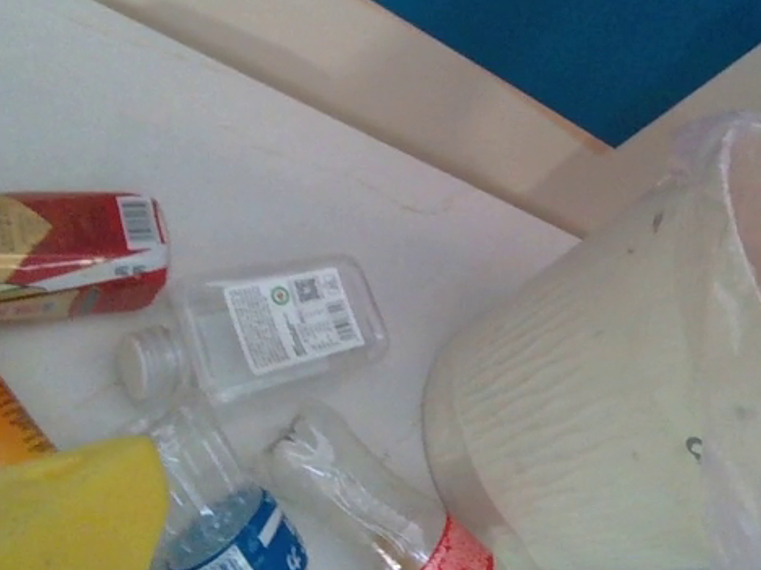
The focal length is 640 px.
1. how far away is the red carton at (56, 255) from the white label at (269, 323)
A) 12.5 centimeters B) 6.5 centimeters
A
2. Exceeds 9 centimeters in width: the white label at (269, 323)?
A) Yes B) No
B
3. For this image, determine the depth of the red carton at (56, 255).
A) 33.3 centimeters B) 261.2 centimeters C) 131.5 centimeters D) 66.2 centimeters
A
4. Find the distance between the red-labelled bottle at (415, 557) and the camera.
A) 39.0 centimeters B) 11.2 centimeters C) 20.9 centimeters D) 72.7 centimeters
A
5. Depth reading at the white label at (269, 323)?
A) 40.7 centimeters B) 13.6 centimeters C) 28.2 centimeters D) 19.6 centimeters
A
